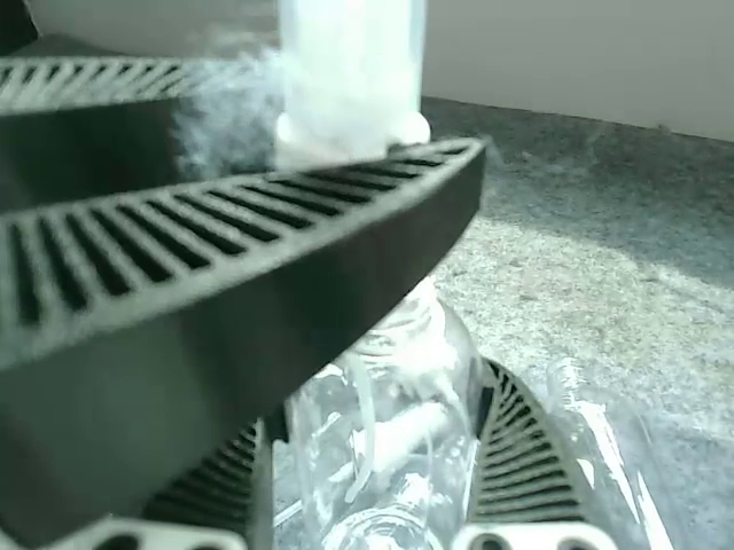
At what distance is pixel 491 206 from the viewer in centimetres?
34.5

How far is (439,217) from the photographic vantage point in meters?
0.066

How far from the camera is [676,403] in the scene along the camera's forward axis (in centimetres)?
23.2

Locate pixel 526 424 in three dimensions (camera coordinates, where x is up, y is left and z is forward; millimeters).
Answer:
(-30, -29, 103)

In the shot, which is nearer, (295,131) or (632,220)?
(295,131)

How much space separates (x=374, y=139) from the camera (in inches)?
3.06

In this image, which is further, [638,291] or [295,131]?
[638,291]

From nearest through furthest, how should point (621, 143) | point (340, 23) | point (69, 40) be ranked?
point (340, 23) < point (621, 143) < point (69, 40)

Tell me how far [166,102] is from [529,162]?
340 millimetres

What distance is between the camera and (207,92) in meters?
0.082

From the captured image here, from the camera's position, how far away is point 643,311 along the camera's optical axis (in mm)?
272

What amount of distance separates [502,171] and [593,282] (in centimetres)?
12.0

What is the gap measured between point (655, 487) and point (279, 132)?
207 millimetres

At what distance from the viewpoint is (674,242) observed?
30.9 centimetres

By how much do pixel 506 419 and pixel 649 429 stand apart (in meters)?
0.153

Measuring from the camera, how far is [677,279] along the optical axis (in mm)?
287

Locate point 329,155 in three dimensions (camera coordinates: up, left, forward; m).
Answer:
(0.018, 0.008, 0.078)

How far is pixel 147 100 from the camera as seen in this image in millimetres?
75

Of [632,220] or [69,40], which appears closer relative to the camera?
[632,220]

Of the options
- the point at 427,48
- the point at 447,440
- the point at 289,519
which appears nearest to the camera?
the point at 447,440

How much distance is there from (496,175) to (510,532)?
31.8 cm

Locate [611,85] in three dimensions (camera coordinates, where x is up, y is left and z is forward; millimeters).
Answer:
(146, -178, 398)
